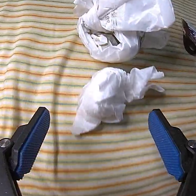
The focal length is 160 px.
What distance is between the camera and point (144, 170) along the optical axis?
0.521 ft

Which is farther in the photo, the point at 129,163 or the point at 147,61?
the point at 147,61

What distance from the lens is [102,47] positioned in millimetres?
152

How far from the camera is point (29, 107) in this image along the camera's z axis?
0.475ft

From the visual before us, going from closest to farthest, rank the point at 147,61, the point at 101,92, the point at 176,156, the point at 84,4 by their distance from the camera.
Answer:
the point at 176,156
the point at 101,92
the point at 84,4
the point at 147,61

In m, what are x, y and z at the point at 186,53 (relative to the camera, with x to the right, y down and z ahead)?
(0.133, -0.061, 0.211)

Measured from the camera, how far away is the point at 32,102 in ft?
0.480

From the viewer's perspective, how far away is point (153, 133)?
0.366ft

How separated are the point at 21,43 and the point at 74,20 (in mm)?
68

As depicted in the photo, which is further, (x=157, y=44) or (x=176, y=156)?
(x=157, y=44)

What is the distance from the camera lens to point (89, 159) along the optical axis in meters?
0.149

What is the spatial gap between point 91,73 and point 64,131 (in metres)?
0.065

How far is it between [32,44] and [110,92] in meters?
0.100

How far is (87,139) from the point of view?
15.3 cm

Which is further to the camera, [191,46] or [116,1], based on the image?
[191,46]

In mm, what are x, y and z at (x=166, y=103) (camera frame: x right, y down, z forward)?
(81, 9, 183)

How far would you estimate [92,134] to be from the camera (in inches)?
6.11

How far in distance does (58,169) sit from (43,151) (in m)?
0.022

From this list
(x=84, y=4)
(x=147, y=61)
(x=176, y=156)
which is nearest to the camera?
(x=176, y=156)

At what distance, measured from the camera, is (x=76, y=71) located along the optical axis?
0.540 feet

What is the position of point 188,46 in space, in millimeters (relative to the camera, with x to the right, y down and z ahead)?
(134, -70, 207)

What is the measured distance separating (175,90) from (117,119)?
0.316ft

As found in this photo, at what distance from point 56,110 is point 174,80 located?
0.147m
